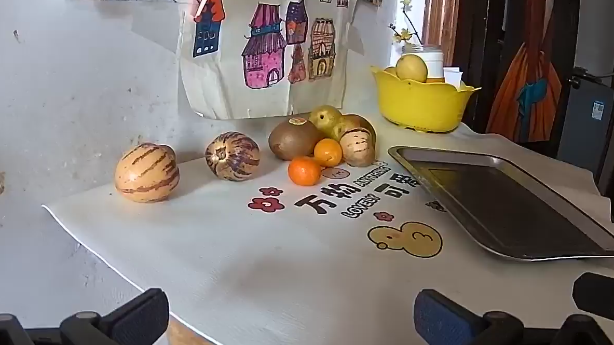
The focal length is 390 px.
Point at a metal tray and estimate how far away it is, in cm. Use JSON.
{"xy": [516, 217], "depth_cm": 36.5}
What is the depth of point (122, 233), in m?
0.268
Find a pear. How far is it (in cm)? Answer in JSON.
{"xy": [329, 119], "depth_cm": 51.9}
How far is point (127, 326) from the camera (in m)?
0.100
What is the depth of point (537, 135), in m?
1.254
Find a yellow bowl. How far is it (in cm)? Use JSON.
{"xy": [424, 107], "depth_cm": 64.1}
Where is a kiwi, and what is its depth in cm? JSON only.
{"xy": [294, 137], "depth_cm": 43.8}
